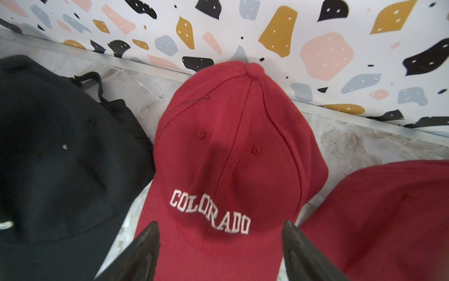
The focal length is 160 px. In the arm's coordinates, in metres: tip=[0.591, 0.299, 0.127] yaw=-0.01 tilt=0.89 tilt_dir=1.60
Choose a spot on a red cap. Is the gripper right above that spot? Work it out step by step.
Red cap: at (242, 169)
Where the gripper would land: (223, 226)
Gap right in the image ≈ 0.016 m
Gap up in the image ≈ 0.039 m
Image right, in the arm's axes = (cos(yaw), sin(yaw)) = (cos(-0.01), sin(-0.01)) = (1.000, -0.010)
Image up, in the arm's axes = (-sin(yaw), cos(yaw)) = (0.010, 1.000)
Move = gap right × image right + gap up × image up = 0.016 × (1.000, -0.010) + 0.039 × (0.010, 1.000) = (0.016, 0.039) m
Goal = tip + move = (0.591, 0.299) + (0.016, 0.039) = (0.607, 0.338) m
Distance to move = √(0.016² + 0.039²) = 0.042 m
Lined up (within 0.02 m)? 0.042 ≥ 0.02, so no
